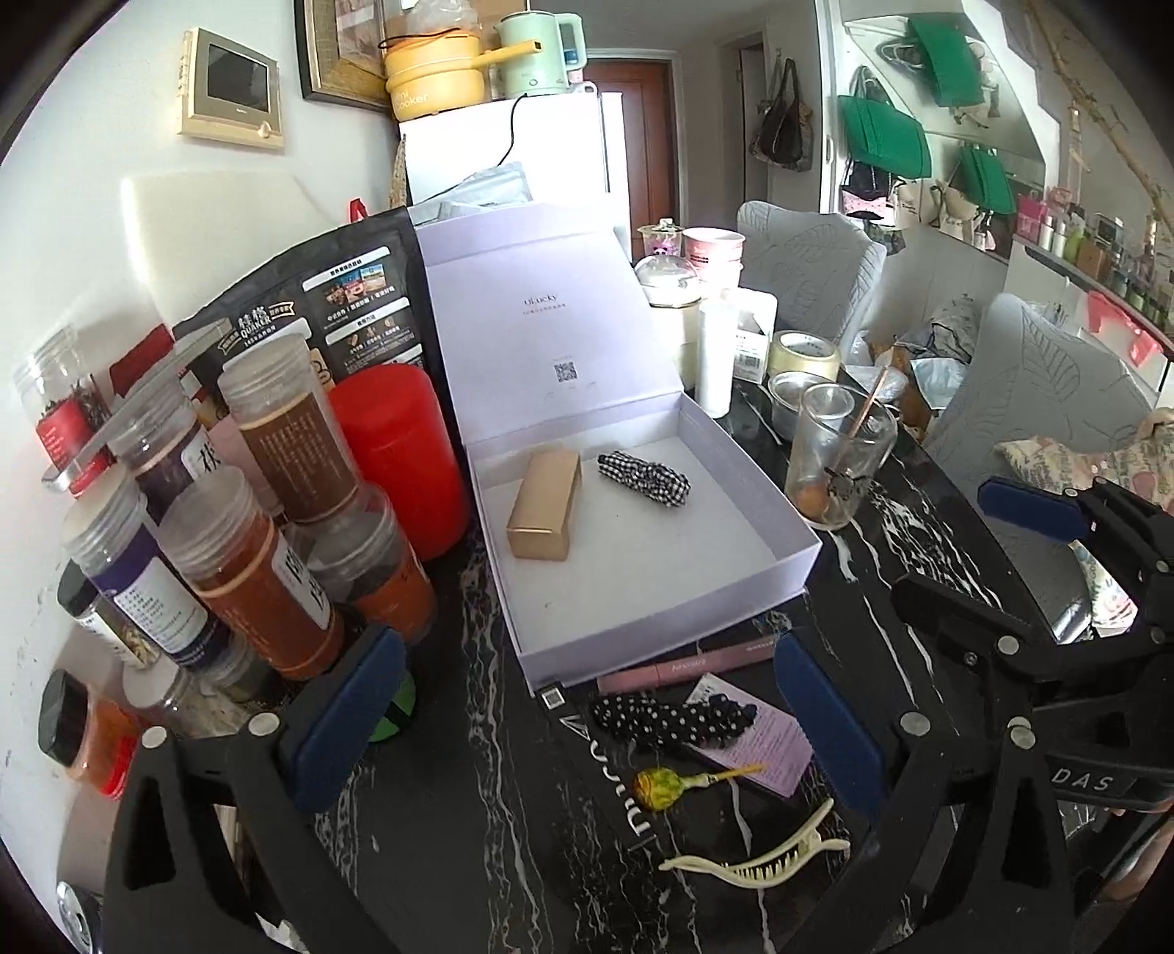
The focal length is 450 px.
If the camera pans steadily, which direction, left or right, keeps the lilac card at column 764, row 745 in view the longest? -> right
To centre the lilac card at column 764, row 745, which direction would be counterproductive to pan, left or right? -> left
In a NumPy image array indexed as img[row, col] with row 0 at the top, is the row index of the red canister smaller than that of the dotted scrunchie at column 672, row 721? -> yes
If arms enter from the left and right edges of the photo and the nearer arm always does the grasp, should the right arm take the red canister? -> no
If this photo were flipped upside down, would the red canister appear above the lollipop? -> no
